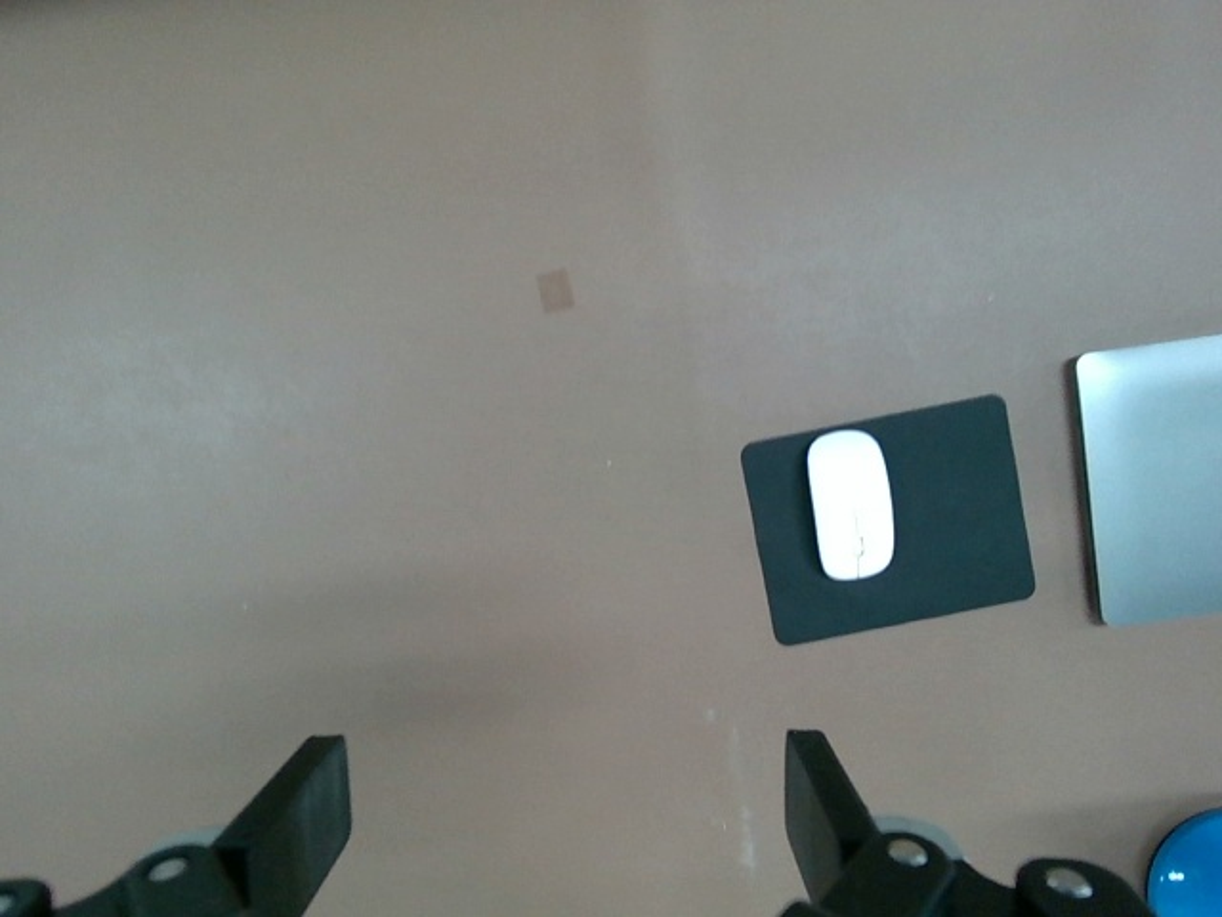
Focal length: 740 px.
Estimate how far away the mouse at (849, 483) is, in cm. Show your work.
Physical span ~ 11.4 cm
Edges: (843, 431), (860, 579)
Span in the image = sqrt((860 - 843)**2 + (579 - 431)**2) = 149 px
Distance = focal length * physical span / span in the image = 740 * 11.4 / 149 = 56.6 cm
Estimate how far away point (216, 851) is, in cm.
11.2
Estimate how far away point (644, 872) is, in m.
0.592
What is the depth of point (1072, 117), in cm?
54.8
